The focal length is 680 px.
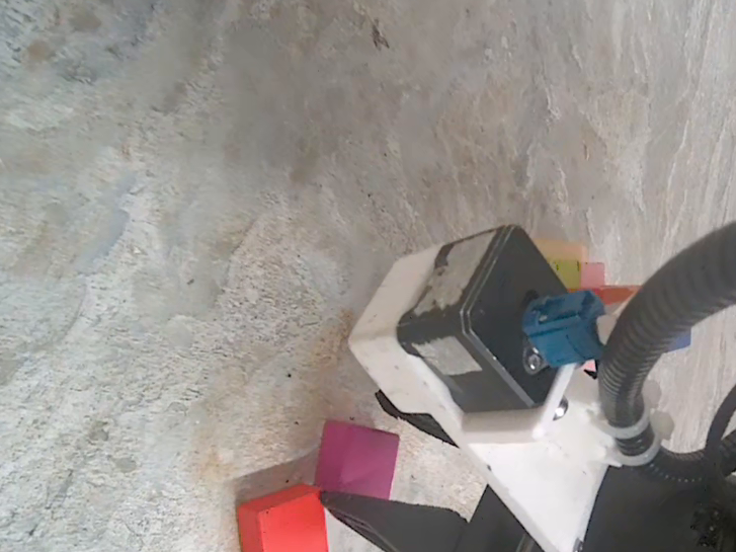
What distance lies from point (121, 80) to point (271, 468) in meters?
0.131

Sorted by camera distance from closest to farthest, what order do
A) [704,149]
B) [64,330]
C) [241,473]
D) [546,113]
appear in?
[64,330] < [241,473] < [546,113] < [704,149]

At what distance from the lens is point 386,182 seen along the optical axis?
31.5 cm

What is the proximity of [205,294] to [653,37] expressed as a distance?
0.396 metres

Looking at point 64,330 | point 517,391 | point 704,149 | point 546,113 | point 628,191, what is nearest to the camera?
point 517,391

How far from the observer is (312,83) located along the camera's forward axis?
0.291 meters

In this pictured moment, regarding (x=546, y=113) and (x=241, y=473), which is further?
(x=546, y=113)

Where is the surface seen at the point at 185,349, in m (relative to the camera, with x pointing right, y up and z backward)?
(-0.059, -0.026, -0.249)

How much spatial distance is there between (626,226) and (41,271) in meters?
0.372

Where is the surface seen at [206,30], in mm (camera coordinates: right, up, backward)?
(-50, 73, -263)

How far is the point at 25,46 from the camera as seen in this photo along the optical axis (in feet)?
0.743

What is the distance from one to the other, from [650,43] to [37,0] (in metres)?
0.405

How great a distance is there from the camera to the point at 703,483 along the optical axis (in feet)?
0.593

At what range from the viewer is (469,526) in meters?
0.200

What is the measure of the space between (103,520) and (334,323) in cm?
10.9

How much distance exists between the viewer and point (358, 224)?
0.304 m

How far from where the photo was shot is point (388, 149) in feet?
1.039

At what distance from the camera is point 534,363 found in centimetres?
15.0

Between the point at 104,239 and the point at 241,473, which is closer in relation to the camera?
the point at 104,239

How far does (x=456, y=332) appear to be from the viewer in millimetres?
145

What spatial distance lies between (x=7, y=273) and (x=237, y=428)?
0.084m

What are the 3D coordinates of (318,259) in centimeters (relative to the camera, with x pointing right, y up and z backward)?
(-1.8, 0.4, -28.8)
